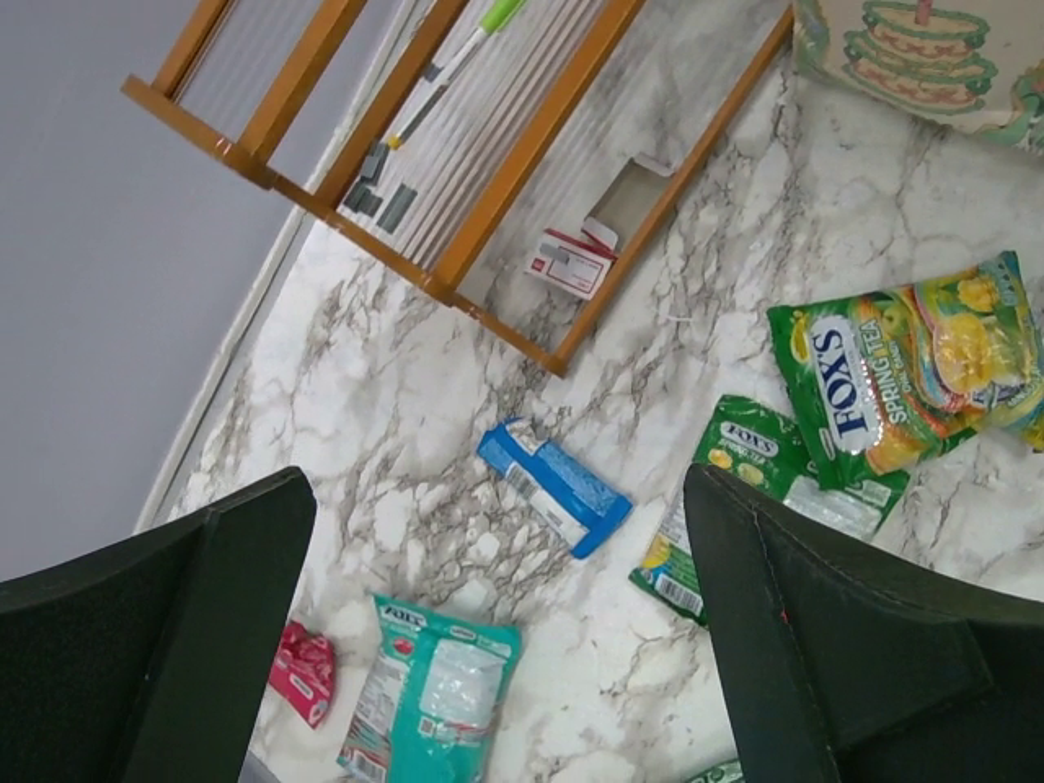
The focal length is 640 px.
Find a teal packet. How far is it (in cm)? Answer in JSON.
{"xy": [441, 676], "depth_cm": 50.1}
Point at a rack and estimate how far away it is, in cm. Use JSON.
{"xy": [436, 268], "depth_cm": 41.3}
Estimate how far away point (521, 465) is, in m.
0.52
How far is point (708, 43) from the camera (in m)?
0.54
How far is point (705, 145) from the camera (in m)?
0.50
